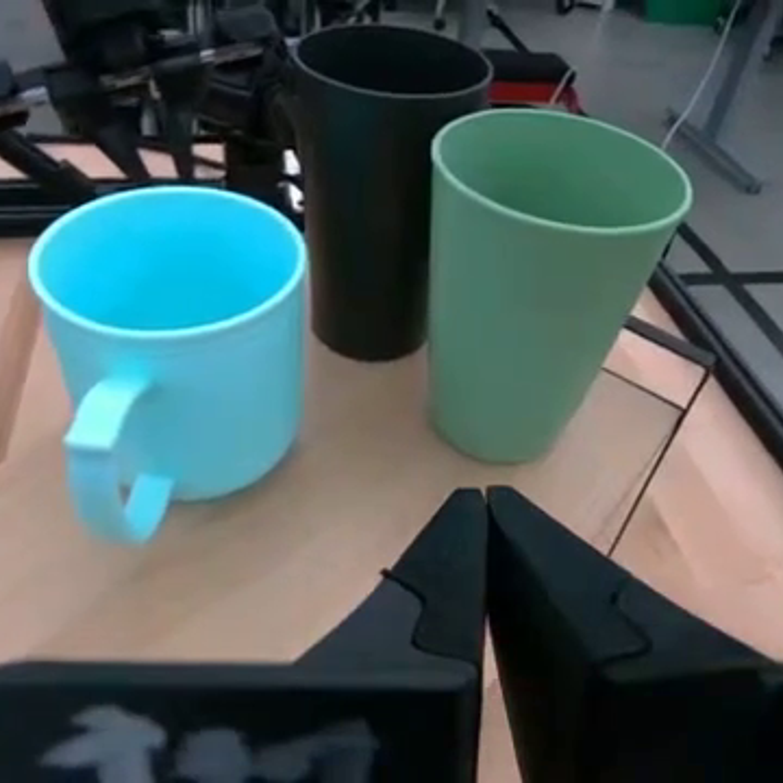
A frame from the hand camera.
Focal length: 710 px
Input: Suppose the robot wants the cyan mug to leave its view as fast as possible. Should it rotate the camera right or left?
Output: right
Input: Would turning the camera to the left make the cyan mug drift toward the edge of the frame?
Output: no
